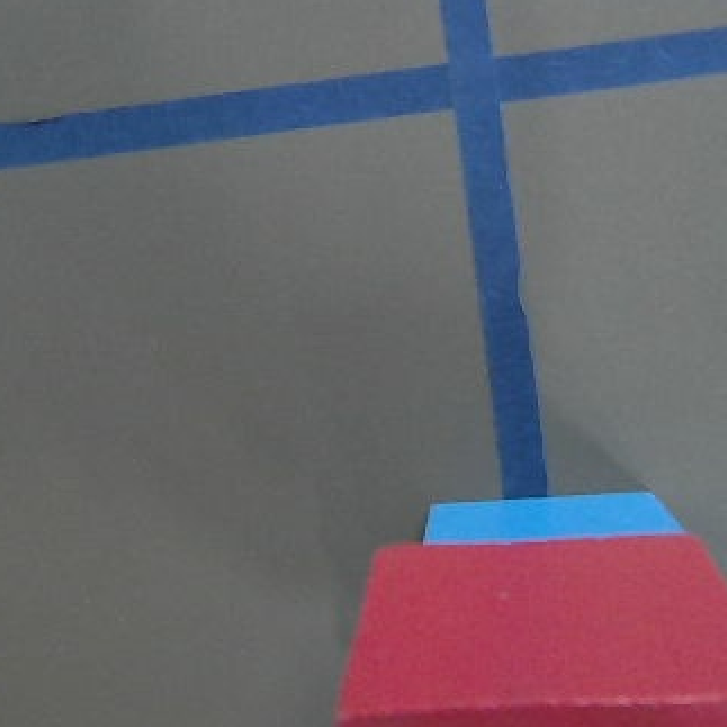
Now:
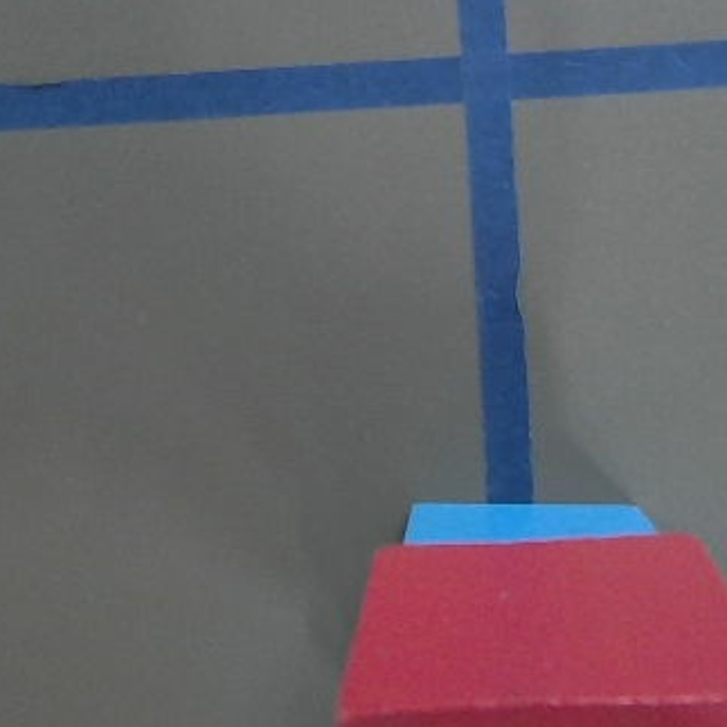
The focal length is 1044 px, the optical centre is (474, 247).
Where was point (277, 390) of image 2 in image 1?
[291, 403]
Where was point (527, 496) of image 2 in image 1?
[542, 490]
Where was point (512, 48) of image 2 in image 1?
[497, 52]
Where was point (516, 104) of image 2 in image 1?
[505, 106]
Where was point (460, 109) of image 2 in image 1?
[450, 115]
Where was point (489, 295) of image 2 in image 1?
[492, 296]
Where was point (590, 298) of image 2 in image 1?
[591, 291]
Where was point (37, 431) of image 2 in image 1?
[58, 459]
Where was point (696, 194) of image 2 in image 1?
[688, 182]
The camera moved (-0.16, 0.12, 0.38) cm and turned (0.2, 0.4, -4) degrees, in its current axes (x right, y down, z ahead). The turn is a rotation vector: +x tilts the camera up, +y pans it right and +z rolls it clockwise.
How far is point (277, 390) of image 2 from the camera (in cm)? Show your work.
Match in image 1: (291, 403)
Lens distortion: small
Without the rotation = (291, 403) rotated by (-0.2, -0.4, 4) degrees = (273, 394)
Shift in x = 273 - 277 = -4 px, too small to triangulate
Depth by eye ~ 22.3 cm
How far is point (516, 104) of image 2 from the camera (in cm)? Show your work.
Match in image 1: (505, 106)
Lens distortion: small
Without the rotation = (505, 106) rotated by (-0.2, -0.4, 4) degrees = (507, 112)
Shift in x = 507 - 516 = -9 px, too small to triangulate
Depth by eye ~ 22.4 cm
